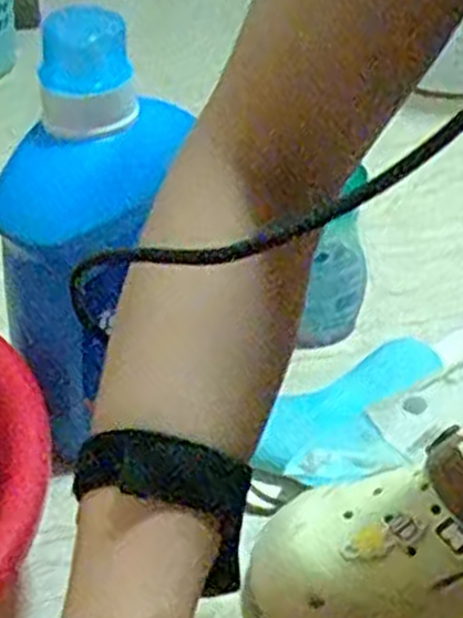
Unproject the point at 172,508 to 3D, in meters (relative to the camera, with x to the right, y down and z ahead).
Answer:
(-0.021, 0.071, 0.304)

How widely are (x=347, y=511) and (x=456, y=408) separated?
14.7 cm

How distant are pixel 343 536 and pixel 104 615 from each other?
0.247 m

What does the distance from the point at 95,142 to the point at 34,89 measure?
2.325 feet

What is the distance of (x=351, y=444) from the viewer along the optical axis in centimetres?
62.5

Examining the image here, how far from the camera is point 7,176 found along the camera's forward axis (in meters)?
0.550

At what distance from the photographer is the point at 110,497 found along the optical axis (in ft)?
1.021

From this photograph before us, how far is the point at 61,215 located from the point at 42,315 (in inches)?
2.55

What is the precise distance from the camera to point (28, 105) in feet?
3.830

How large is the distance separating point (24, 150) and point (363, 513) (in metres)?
0.306

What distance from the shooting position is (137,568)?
11.67 inches

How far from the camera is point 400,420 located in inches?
25.14

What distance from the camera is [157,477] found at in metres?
0.307

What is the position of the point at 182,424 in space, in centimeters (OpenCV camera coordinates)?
(-1.9, 4.4, 32.9)

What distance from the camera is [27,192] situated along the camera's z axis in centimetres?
54.5

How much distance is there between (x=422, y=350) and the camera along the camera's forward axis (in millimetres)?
689

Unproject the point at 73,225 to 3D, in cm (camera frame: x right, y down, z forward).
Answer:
(-10.0, -5.2, 55.4)
